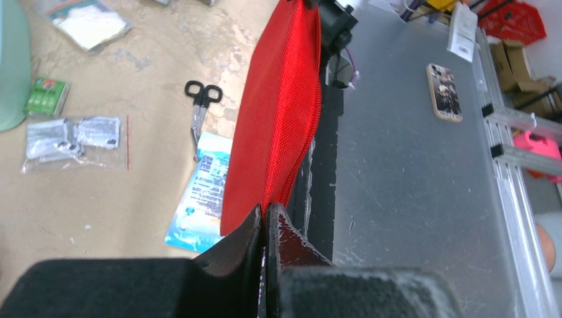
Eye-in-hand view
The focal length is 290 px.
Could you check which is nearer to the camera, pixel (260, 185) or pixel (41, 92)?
pixel (260, 185)
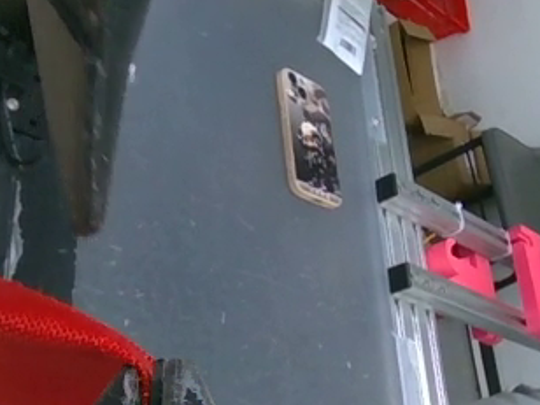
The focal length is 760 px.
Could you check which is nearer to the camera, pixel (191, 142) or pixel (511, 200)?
pixel (191, 142)
